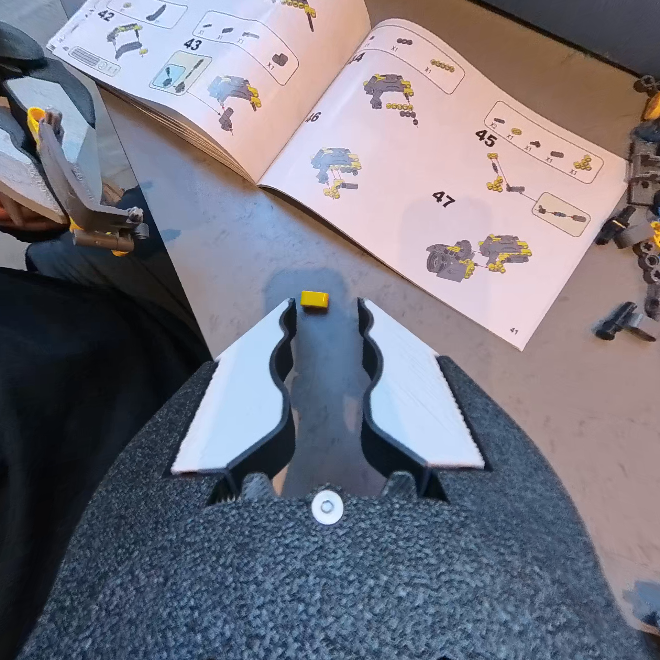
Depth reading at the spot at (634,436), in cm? about 14.1 cm
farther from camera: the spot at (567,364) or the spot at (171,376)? the spot at (171,376)
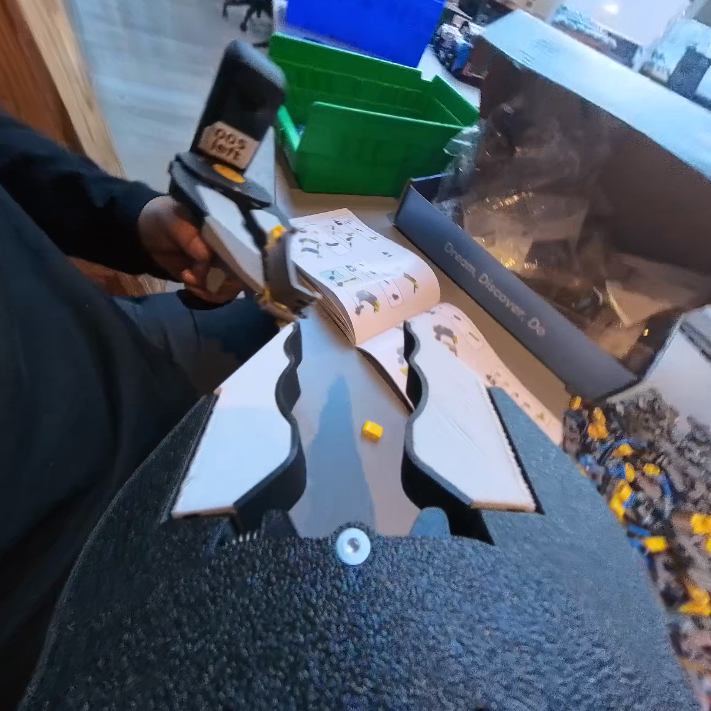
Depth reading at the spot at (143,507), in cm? about 6.1 cm
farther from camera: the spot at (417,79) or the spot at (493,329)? the spot at (417,79)
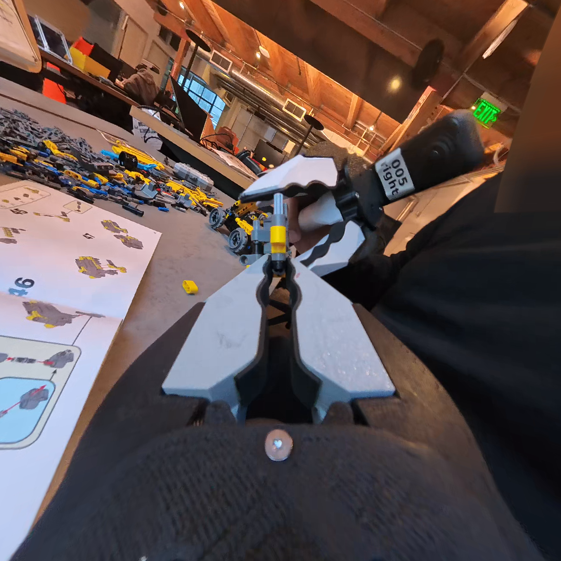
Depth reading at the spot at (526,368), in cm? about 13.7 cm
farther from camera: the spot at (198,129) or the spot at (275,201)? the spot at (198,129)
